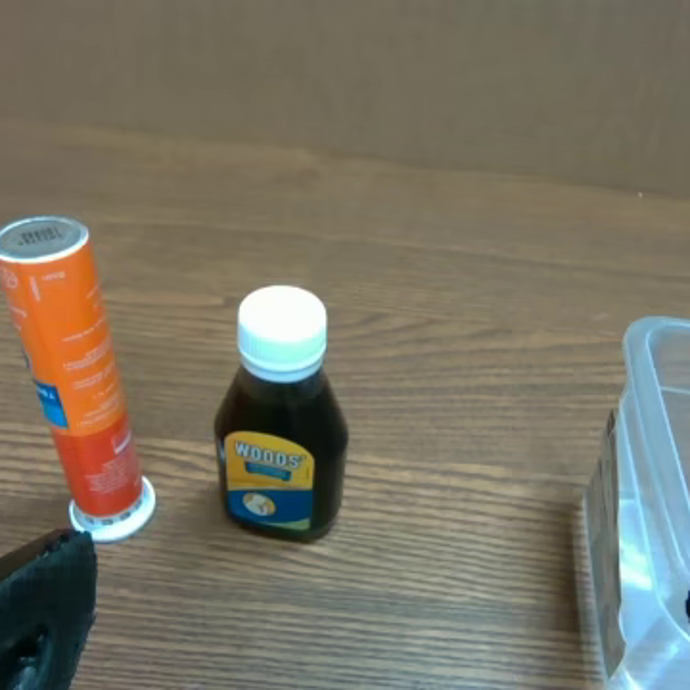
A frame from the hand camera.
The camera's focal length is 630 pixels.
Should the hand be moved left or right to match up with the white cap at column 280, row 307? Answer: left
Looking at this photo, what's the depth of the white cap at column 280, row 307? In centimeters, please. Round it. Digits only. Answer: 21
